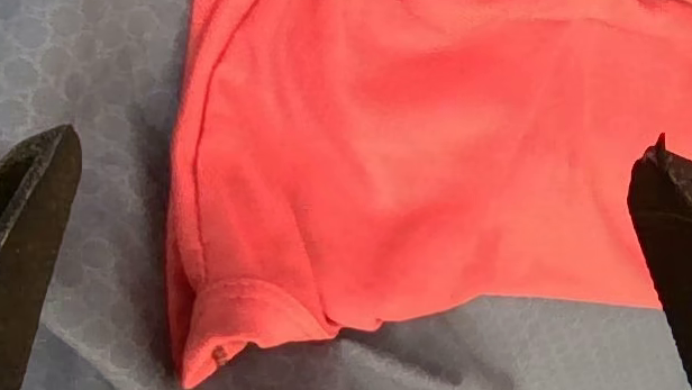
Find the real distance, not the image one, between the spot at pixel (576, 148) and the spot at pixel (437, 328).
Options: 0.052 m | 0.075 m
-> 0.075 m
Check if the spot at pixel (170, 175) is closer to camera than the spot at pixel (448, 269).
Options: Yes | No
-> Yes
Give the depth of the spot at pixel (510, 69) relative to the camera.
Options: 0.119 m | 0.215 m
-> 0.215 m
